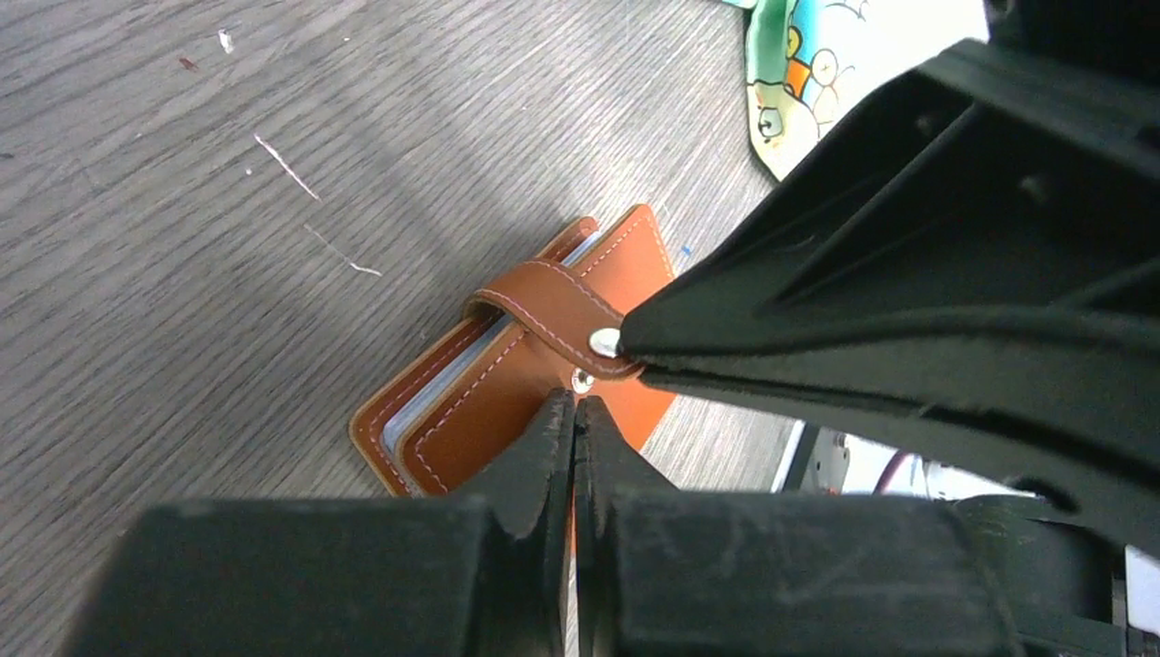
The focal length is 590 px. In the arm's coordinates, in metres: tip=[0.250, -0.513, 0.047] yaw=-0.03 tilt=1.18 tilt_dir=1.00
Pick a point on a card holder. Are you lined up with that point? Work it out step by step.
Card holder: at (449, 414)
Where the gripper would land if lowered straight down: (491, 398)
Gap right in the image ≈ -0.035 m
Gap up in the image ≈ -0.001 m
Image right, in the arm's axes = (cos(yaw), sin(yaw)) = (cos(-0.03), sin(-0.03)) = (1.000, -0.030)
Image up, in the arm's axes = (-sin(yaw), cos(yaw)) = (0.030, 1.000)
Move = gap right · image right + gap up · image up = -0.035 · (1.000, -0.030) + (-0.001) · (0.030, 1.000) = (-0.035, 0.000) m
Target = tip + move = (0.250, -0.513) + (-0.035, 0.000) = (0.215, -0.513) m
Distance to move = √((-0.035)² + 0.000²) = 0.035 m
Lined up (within 0.02 m)? 0.035 ≥ 0.02, so no
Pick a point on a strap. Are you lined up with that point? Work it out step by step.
Strap: at (542, 293)
Where the gripper would land if lowered straight down: (491, 398)
Gap right in the image ≈ -0.010 m, after correcting for the viewing angle (in raw pixels, the point is right of the landing spot)
Gap up in the image ≈ 0.027 m
Image right, in the arm's axes = (cos(yaw), sin(yaw)) = (cos(-0.03), sin(-0.03)) = (1.000, -0.030)
Image up, in the arm's axes = (-sin(yaw), cos(yaw)) = (0.030, 1.000)
Move = gap right · image right + gap up · image up = -0.010 · (1.000, -0.030) + 0.027 · (0.030, 1.000) = (-0.009, 0.027) m
Target = tip + move = (0.250, -0.513) + (-0.009, 0.027) = (0.241, -0.486) m
Distance to move = √((-0.009)² + 0.027²) = 0.028 m
Lined up (within 0.02 m)? 0.028 ≥ 0.02, so no
